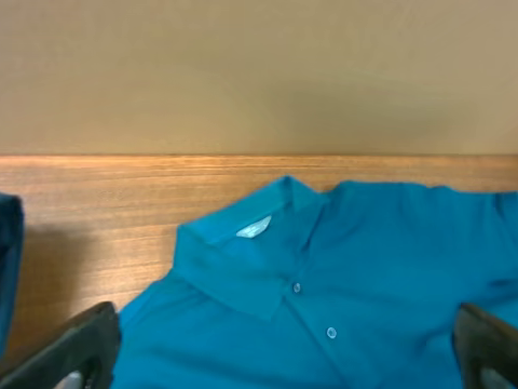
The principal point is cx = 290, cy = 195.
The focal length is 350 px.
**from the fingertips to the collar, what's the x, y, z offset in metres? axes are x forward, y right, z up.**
(0.293, -0.054, -0.061)

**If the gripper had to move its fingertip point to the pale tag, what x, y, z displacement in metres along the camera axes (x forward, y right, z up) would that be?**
(0.328, -0.038, -0.007)

